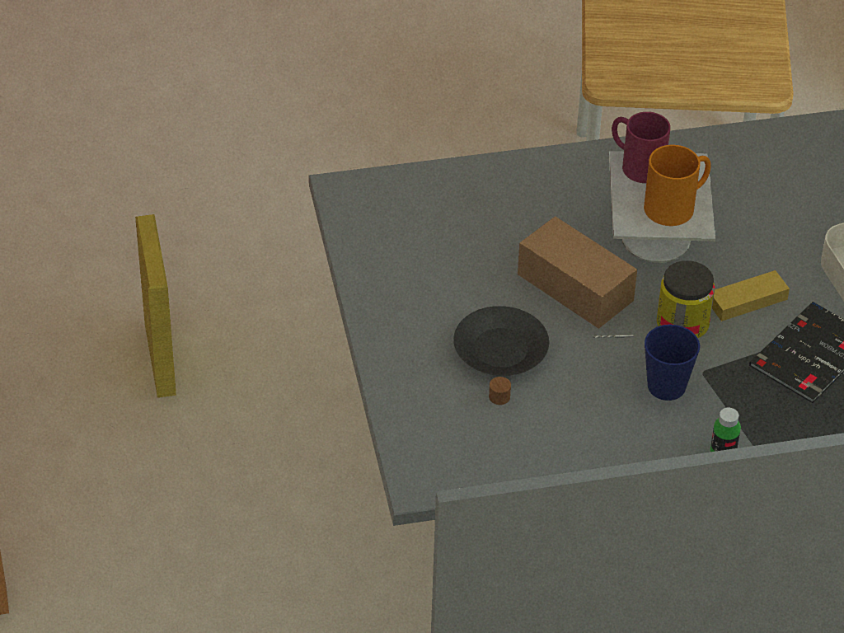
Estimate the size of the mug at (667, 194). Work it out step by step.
Actual size ≈ 13.5 cm
Edges: (656, 222), (686, 148)
Size in pixels = √((686 - 656)² + (222 - 148)²) = 80 px
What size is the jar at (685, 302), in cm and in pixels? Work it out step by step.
Actual size ≈ 10.8 cm
Edges: (682, 326), (691, 261)
Size in pixels = √((691 - 682)² + (326 - 261)²) = 66 px
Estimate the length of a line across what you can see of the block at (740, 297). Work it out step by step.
Actual size ≈ 13.6 cm
Edges: (712, 307), (785, 283)
Size in pixels = √((785 - 712)² + (307 - 283)²) = 77 px
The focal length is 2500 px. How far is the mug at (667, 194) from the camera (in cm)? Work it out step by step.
Distance from the camera = focal length · actual size / size in pixels = 2500 · 13.5 / 80 = 421.9 cm
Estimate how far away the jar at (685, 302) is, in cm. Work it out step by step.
Distance from the camera = focal length · actual size / size in pixels = 2500 · 10.8 / 66 = 409.1 cm
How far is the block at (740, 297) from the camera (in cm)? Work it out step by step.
Distance from the camera = focal length · actual size / size in pixels = 2500 · 13.6 / 77 = 441.6 cm
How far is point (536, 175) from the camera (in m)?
4.450
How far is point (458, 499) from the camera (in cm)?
335.2
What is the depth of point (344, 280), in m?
4.260
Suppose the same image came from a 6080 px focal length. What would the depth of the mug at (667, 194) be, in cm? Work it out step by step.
Distance from the camera = focal length · actual size / size in pixels = 6080 · 13.5 / 80 = 1026.0 cm
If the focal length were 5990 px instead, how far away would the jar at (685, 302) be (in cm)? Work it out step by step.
Distance from the camera = focal length · actual size / size in pixels = 5990 · 10.8 / 66 = 980.2 cm
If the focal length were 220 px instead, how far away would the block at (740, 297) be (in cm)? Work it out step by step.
Distance from the camera = focal length · actual size / size in pixels = 220 · 13.6 / 77 = 38.9 cm
